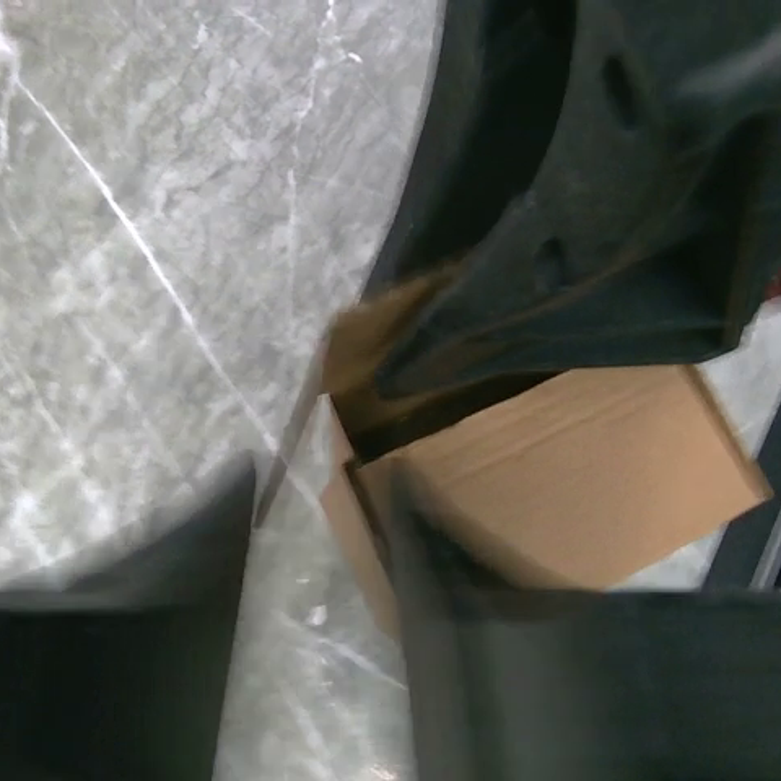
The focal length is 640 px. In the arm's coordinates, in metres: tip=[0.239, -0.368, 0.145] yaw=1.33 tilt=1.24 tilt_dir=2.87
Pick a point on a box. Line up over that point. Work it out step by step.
Box: pixel (581, 479)
Going straight down, the gripper lands at: (308, 542)
Error right in the picture: about 0.070 m
Error up in the picture: about 0.004 m
Picture right, in the arm's axes = (cos(yaw), sin(yaw)) = (cos(1.33), sin(1.33)) = (0.238, 0.971)
Picture up, in the arm's axes = (-sin(yaw), cos(yaw)) = (-0.971, 0.238)
Move = error right * picture right + error up * picture up = 0.070 * (0.238, 0.971) + 0.004 * (-0.971, 0.238) = (0.013, 0.069) m
New position = tip + move = (0.239, -0.368) + (0.013, 0.069) = (0.252, -0.299) m
Length of the move = sqrt(0.013^2 + 0.069^2) = 0.070 m
Lined up to begin with (within 0.02 m)? 0.070 >= 0.02, so no
